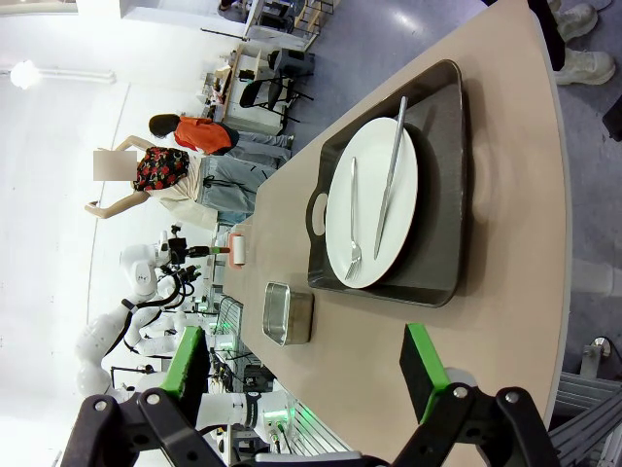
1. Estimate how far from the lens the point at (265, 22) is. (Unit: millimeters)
3487 millimeters, roughly.
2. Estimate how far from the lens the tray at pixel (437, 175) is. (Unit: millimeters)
401 millimeters, roughly.
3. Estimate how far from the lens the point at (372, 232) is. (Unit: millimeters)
509 millimeters, roughly.
